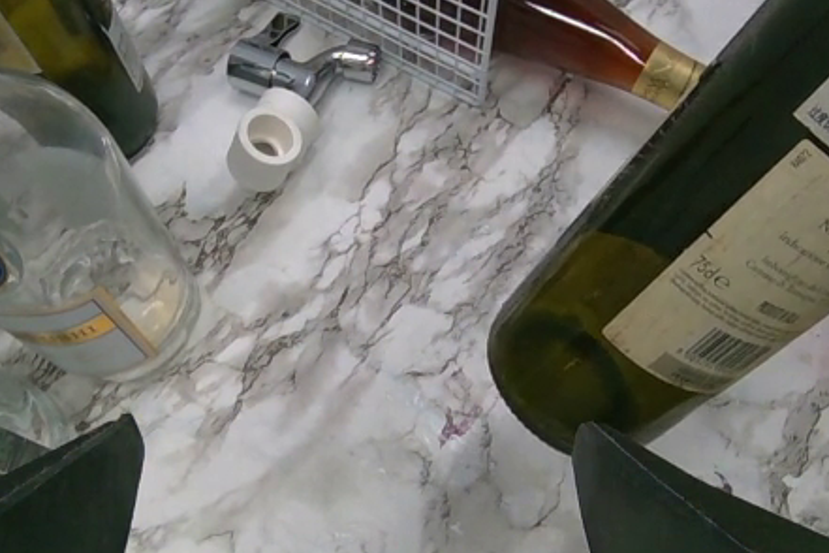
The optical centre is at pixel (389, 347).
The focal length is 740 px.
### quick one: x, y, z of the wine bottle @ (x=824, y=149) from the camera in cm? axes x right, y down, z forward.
(9.9, -4.5, 16.7)

